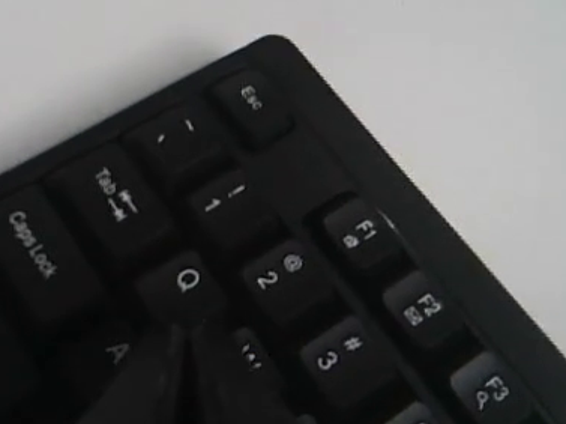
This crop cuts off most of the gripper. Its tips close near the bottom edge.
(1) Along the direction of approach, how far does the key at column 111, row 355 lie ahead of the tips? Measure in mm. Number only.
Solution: 19
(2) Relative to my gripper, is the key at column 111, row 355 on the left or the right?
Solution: left
